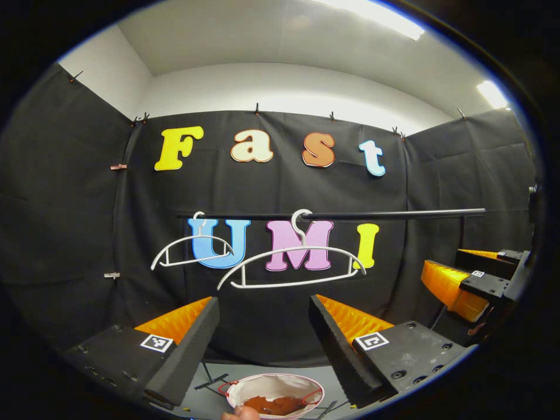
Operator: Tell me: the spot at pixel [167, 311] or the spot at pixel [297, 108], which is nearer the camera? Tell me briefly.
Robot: The spot at pixel [167, 311] is closer to the camera.
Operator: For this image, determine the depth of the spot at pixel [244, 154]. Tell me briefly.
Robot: Depth: 0.996 metres.
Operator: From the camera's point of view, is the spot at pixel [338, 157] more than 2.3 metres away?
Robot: no
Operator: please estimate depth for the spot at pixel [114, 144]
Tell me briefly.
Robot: Somewhere near 0.733 metres.
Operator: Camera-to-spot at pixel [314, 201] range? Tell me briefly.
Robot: The spot at pixel [314, 201] sits about 1.005 metres away.
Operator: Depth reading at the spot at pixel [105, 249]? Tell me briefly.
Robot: Depth: 0.670 metres.
